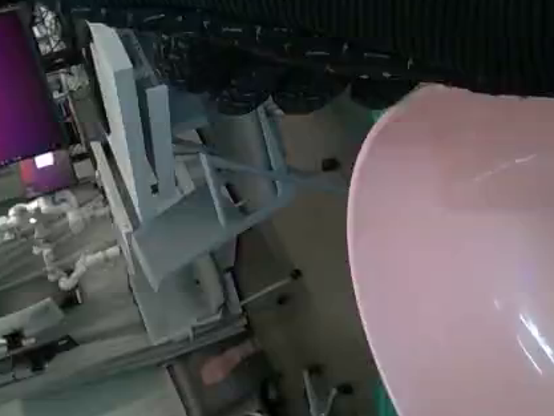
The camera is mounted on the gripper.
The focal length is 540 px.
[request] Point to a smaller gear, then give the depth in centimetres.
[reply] can't see any smaller gear
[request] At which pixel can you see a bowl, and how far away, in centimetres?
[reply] <505, 297>, 19.6 cm
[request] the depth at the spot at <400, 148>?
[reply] ~16.0 cm
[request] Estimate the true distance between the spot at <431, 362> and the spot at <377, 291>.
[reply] ~3.2 cm
